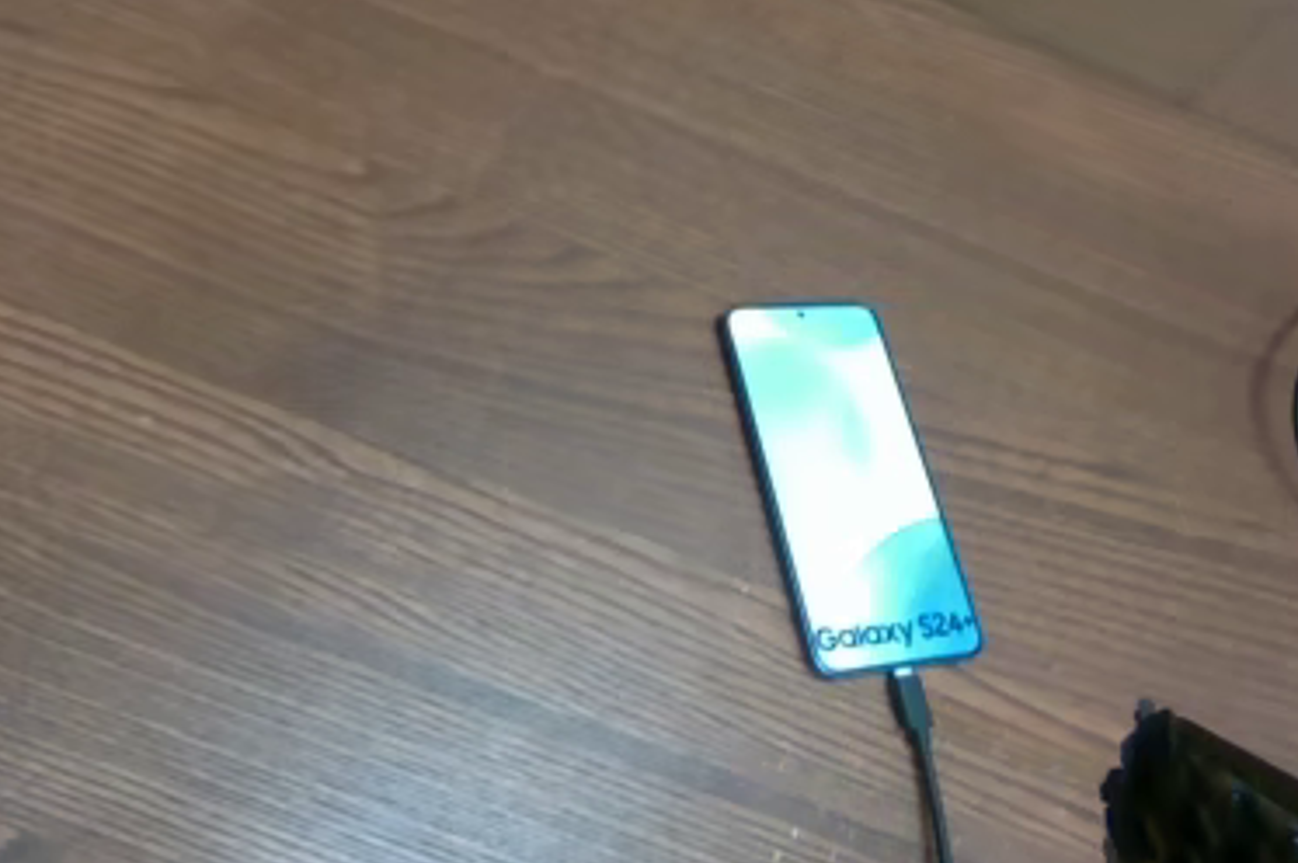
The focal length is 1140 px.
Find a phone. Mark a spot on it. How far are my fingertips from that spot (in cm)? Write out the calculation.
Where the fingertips would meet: pixel (499, 781), depth ≈ 9.5 cm
Phone: pixel (861, 530), depth ≈ 45.1 cm
Forward = object depth − fingertip depth = 45.1 − 9.5 = 35.6 cm
Right of the fingertips ≈ 14.1 cm
Down from the fingertips ≈ 2.6 cm
Straight-line distance = √(forward² + right² + down²) = √(35.6² + 14.1² + 2.6²) = 38.4 cm
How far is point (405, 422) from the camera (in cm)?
43.1
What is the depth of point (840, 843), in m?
0.400
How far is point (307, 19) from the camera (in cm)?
50.8
